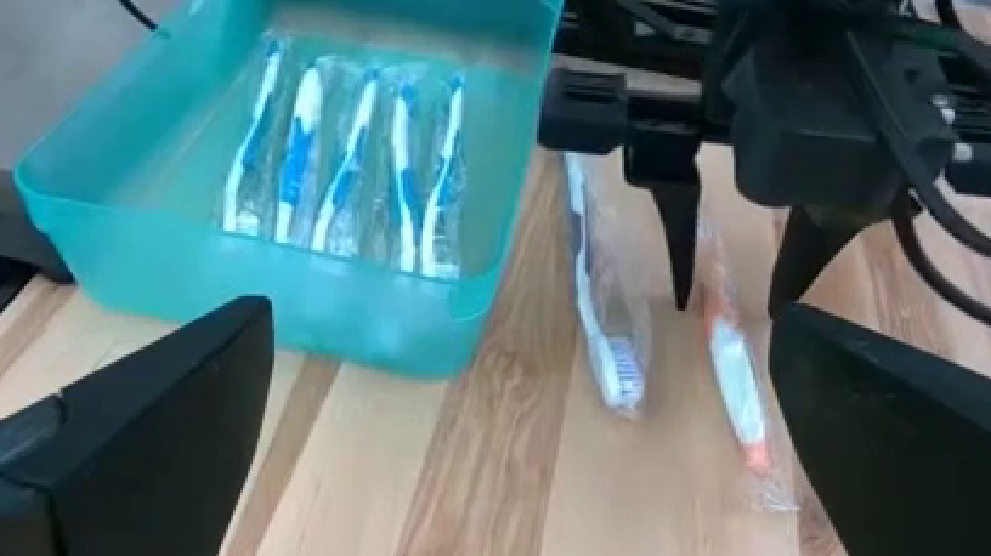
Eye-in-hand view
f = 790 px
distance from fingertips to the toothbrush located at (341, 185) = 11.0 in
